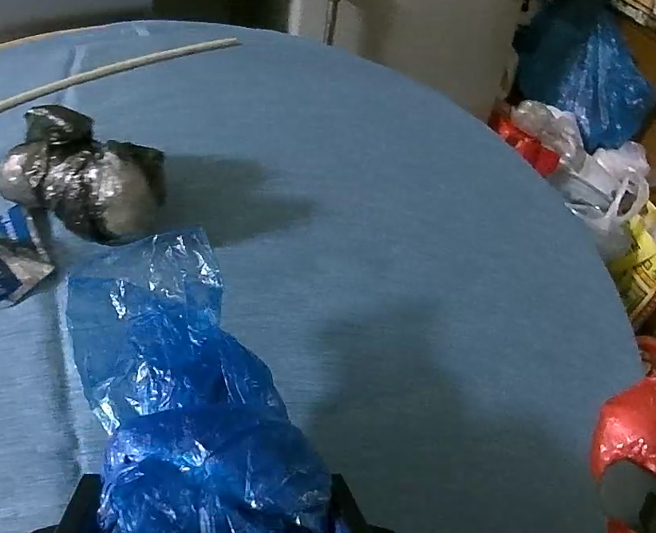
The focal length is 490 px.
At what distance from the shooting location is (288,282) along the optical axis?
257mm

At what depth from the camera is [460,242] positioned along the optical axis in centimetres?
31.9

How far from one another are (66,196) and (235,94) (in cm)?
23.9

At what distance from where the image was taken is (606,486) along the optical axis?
0.13 m

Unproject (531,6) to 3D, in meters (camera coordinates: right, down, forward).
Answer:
(0.656, -0.795, 1.249)

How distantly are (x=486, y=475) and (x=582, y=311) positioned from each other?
0.516 feet

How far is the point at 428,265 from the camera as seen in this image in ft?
0.96

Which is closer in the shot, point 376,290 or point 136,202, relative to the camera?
point 136,202

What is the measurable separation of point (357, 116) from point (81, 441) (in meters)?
0.36

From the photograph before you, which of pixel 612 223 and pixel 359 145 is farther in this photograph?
pixel 612 223

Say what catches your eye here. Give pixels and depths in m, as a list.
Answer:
- crumpled blue plastic bag (201, 531): 0.080 m
- dark grey crumpled bag (89, 180): 0.221 m

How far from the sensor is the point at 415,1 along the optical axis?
32.50 inches

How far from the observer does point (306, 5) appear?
2.543ft

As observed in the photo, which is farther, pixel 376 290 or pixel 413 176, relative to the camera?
pixel 413 176

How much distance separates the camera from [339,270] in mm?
271

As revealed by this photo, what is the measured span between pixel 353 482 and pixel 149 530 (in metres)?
0.12

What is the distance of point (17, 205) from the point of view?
260 mm

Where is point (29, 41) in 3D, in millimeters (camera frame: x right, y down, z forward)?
(-369, -326, 525)
